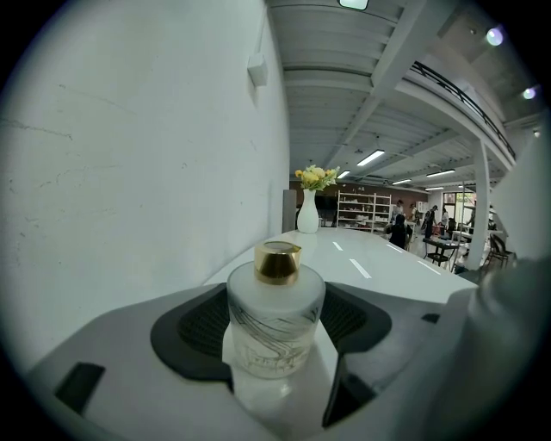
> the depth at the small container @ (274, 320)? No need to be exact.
Depth: 6 centimetres.
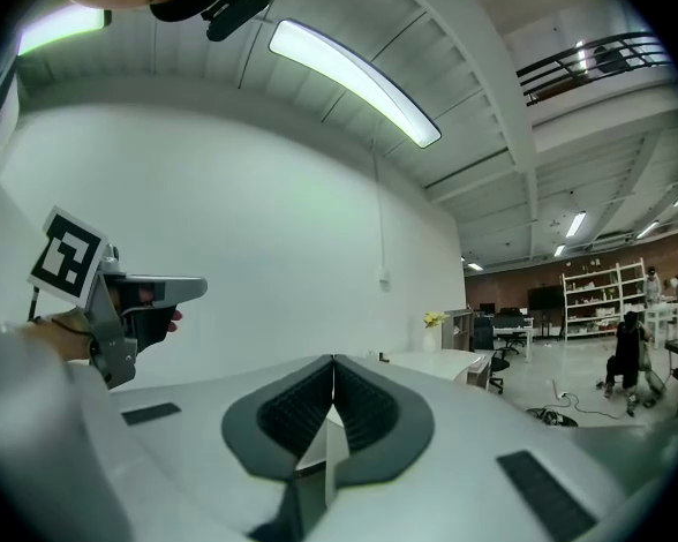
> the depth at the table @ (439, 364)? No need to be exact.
Depth: 93 centimetres.
